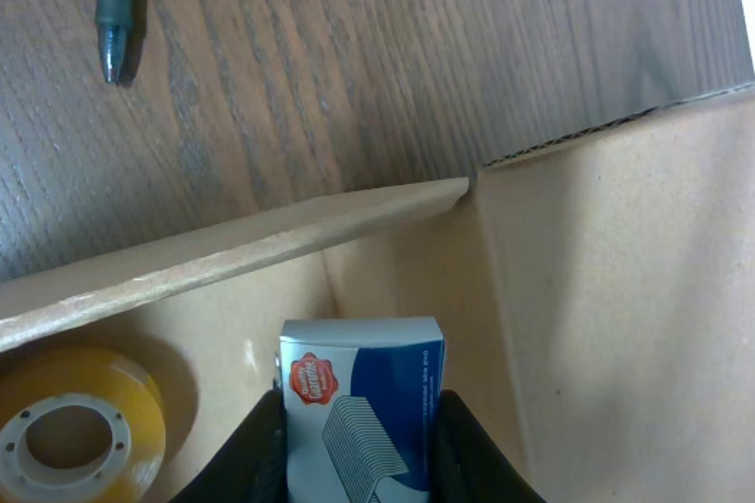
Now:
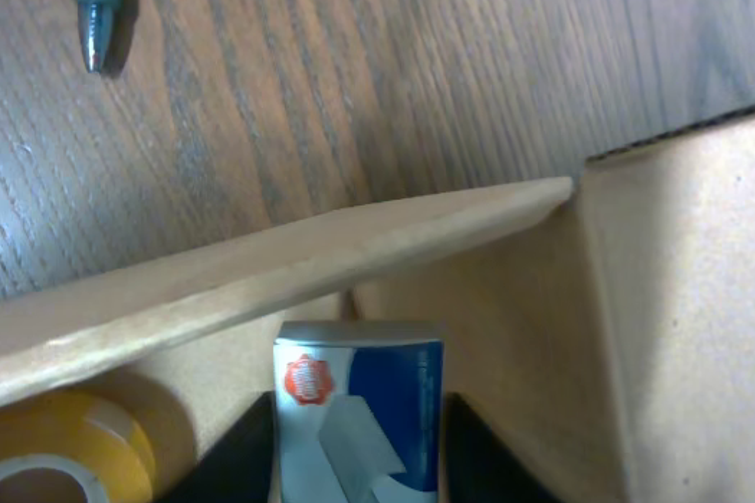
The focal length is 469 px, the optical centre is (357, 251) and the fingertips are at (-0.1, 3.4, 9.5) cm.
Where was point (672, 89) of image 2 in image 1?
[610, 93]
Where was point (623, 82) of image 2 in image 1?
[566, 87]
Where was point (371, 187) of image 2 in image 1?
[344, 178]
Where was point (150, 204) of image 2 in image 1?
[157, 193]
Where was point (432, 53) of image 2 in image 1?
[397, 64]
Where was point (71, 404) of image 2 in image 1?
[96, 356]
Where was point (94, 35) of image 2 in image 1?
[111, 52]
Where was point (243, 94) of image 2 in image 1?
[235, 100]
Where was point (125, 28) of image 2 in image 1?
[136, 45]
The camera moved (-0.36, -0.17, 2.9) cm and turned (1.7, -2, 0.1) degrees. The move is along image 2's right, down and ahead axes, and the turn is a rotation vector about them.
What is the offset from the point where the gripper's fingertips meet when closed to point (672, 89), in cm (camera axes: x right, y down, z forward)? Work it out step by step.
Match in image 1: (610, 93)
Lens distortion: small
Corrected for the turn = (610, 93) rotated by (-1.7, 2, -0.1) degrees = (629, 105)
Shift in x = 629 - 672 = -43 px
Pixels from centre = 629 - 357 = 272 px
Depth = (focal length * move right - pixels from centre * move ahead) / shift = (469 * (-0.36) - 272 * 2.9) / (-43) = (-168.84 - 788.8) / (-43) = -957.64 / (-43) = 22.3 cm
Right of the camera ≈ 15.2 cm
Down from the camera ≈ -7.8 cm
Offset = (right, down, depth) - fingertips = (15.2, -7.8, 22.3) - (-0.1, 3.4, 9.5) = (15.3, -11.2, 12.8) cm
Between the fingers? no
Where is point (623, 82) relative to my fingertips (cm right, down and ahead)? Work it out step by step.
Match in image 1: (566, 87)
Lens distortion: small
Corrected for the turn = (566, 87) rotated by (-1.7, 2, -0.1) degrees = (583, 100)
Shift in x = 583 - 623 = -40 px
Pixels from centre = 583 - 357 = 226 px
Depth = (focal length * move right - pixels from centre * move ahead) / shift = (469 * (-0.36) - 226 * 2.9) / (-40) = (-168.84 - 655.4) / (-40) = -824.24 / (-40) = 20.6 cm
Right of the camera = (x - centre x) * depth / focal length = (623 - 357) * 20.6 / 469 = 11.7 cm
Down from the camera = (y - centre y) * depth / focal length = (82 - 251) * 20.6 / 469 = -7.4 cm
Offset = (right, down, depth) - fingertips = (11.7, -7.4, 20.6) - (-0.1, 3.4, 9.5) = (11.8, -10.8, 11.1) cm
Between the fingers? no
